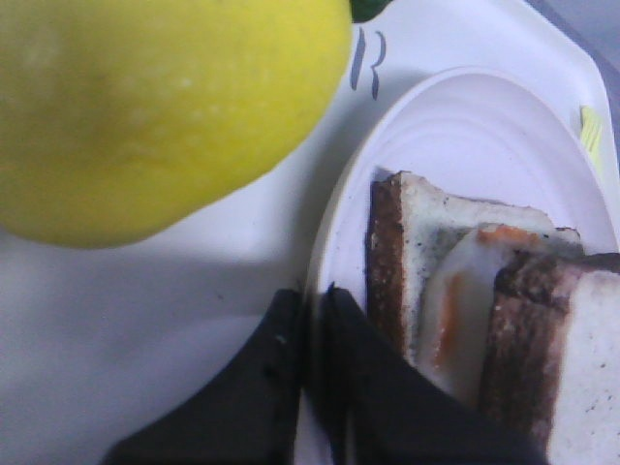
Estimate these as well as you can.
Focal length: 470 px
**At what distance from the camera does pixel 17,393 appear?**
0.098 m

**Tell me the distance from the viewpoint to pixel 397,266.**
0.154 m

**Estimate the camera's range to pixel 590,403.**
0.140 m

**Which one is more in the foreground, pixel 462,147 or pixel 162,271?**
pixel 162,271

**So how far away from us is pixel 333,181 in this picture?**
0.169 m

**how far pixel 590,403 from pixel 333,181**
0.104 m

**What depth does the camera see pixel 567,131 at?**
0.213 m

